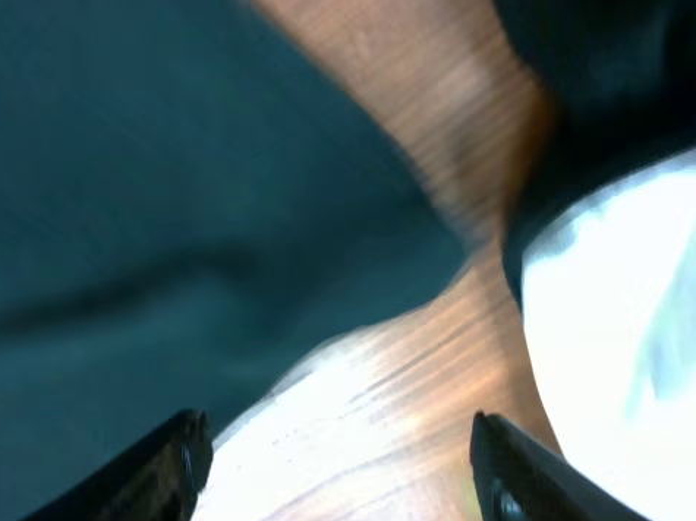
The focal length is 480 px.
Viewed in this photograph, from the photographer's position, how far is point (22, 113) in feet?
0.50

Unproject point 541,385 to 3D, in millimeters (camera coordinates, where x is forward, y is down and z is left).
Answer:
(196, 51, -79)

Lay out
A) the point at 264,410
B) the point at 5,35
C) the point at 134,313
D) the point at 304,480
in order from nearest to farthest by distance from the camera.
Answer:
the point at 5,35 < the point at 134,313 < the point at 264,410 < the point at 304,480

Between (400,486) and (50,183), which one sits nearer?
(50,183)

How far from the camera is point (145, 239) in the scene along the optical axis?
173 mm

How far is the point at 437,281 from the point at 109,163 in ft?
0.41

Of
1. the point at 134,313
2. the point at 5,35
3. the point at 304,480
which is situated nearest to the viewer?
the point at 5,35

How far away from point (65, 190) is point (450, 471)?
0.685ft

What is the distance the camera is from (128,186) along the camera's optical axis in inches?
6.46

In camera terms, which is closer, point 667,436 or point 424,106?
point 424,106

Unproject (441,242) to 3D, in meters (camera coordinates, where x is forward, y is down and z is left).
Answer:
(0.177, -0.007, -0.035)

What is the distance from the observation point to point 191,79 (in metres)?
0.15

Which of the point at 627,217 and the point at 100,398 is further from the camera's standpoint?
the point at 100,398

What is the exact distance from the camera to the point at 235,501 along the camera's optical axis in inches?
9.41

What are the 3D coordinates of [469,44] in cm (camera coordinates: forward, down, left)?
(14.7, -6.7, -3.8)

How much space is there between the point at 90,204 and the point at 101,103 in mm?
36

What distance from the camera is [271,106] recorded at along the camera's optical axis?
154 mm

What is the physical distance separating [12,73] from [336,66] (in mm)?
102

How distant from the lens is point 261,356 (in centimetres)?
19.8

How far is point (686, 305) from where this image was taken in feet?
0.62

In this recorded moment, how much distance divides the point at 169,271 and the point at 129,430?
8.8 centimetres

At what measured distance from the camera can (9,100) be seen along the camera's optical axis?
0.15 m

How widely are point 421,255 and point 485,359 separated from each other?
0.06m
